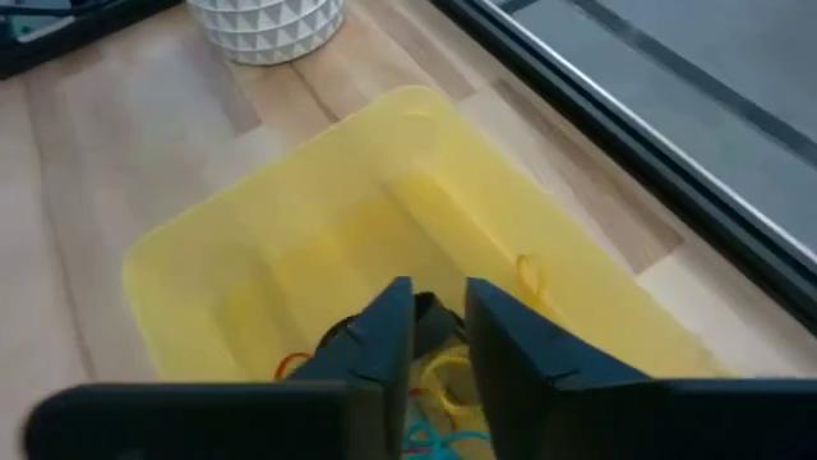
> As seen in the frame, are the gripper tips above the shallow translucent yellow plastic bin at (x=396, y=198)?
No.
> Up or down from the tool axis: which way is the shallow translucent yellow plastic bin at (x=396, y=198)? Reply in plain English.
Go down.
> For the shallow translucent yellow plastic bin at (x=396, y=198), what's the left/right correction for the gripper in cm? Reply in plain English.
That's 1.8 centimeters left.
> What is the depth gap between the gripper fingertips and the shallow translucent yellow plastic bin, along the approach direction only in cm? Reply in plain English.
About 17.3 centimeters along the axis.
